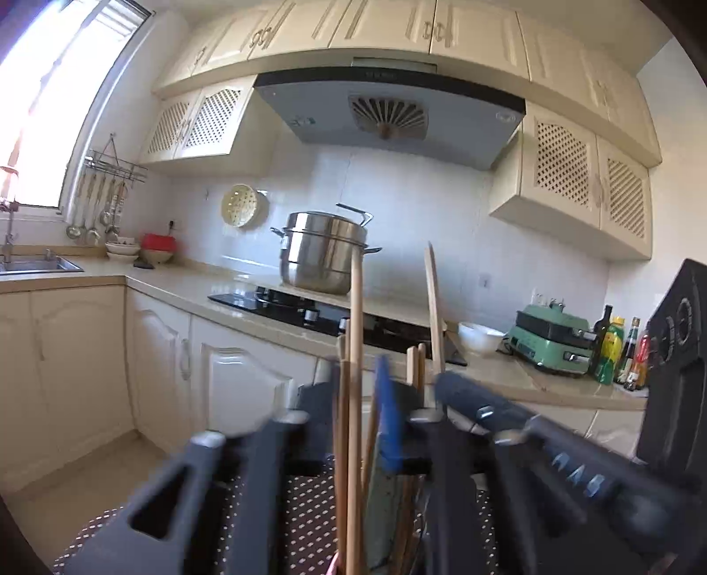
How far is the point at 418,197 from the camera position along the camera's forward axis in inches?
43.83

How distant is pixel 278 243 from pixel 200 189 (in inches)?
25.80

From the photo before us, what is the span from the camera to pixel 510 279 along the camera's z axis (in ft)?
3.48

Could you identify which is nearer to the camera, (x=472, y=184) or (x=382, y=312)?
(x=382, y=312)

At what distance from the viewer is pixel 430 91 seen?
61.8 cm

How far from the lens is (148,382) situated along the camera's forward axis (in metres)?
0.78

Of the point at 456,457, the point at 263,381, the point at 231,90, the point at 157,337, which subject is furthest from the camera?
the point at 231,90

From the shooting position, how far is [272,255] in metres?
1.26

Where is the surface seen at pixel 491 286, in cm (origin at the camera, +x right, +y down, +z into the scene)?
(59.1, -3.9, 108.0)

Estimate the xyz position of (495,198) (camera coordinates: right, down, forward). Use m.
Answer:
(0.577, -0.400, 0.966)

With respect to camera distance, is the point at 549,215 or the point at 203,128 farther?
the point at 203,128

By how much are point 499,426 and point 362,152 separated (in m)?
1.29

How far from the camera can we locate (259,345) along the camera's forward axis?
657 mm

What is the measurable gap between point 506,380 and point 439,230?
72.0 cm

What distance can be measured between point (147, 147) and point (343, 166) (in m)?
1.17

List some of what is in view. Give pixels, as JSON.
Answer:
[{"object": "wooden chopstick", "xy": [355, 335]}]

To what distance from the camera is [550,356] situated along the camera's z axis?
25.91 inches

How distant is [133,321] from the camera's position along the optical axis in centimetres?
76.4
